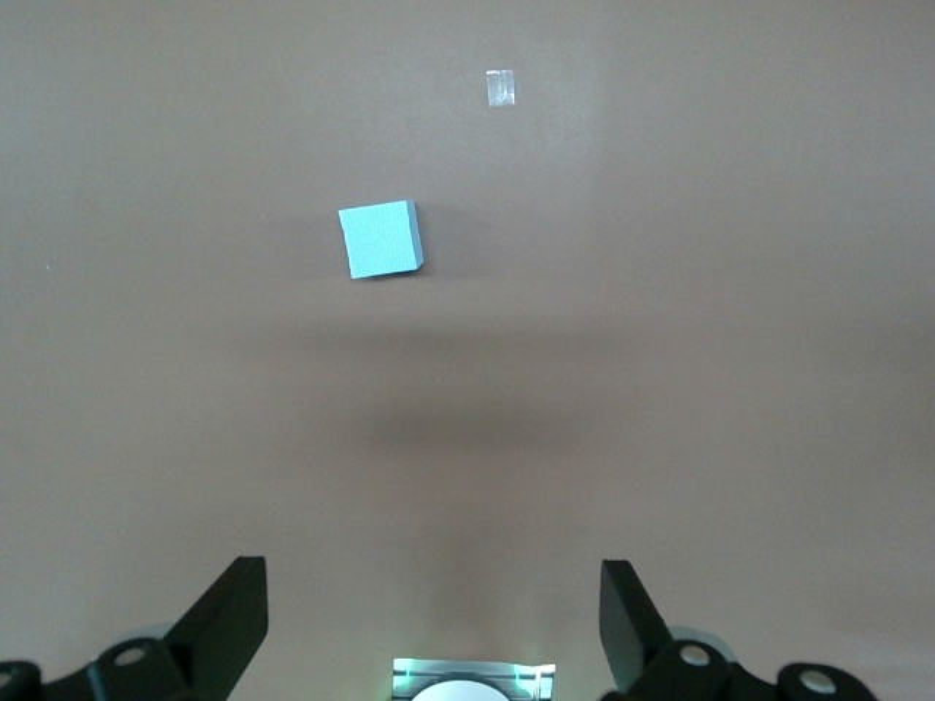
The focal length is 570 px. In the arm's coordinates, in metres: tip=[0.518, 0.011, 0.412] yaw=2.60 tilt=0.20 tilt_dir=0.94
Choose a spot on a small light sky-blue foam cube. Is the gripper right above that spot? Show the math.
Small light sky-blue foam cube: pixel (382, 232)
Where the gripper would land: (468, 298)
Error right in the image ≈ -0.073 m
Error up in the image ≈ 0.069 m
Image right, in the arm's axes = (cos(yaw), sin(yaw)) = (cos(2.60), sin(2.60)) = (-0.857, 0.516)
Image up, in the arm's axes = (-sin(yaw), cos(yaw)) = (-0.516, -0.857)
Move = error right · image right + error up · image up = -0.073 · (-0.857, 0.516) + 0.069 · (-0.516, -0.857) = (0.027, -0.097) m
Goal = tip + move = (0.518, 0.011) + (0.027, -0.097) = (0.545, -0.086) m
Distance to move = √(0.027² + (-0.097)²) = 0.101 m
Lined up (within 0.02 m)? 0.101 ≥ 0.02, so no
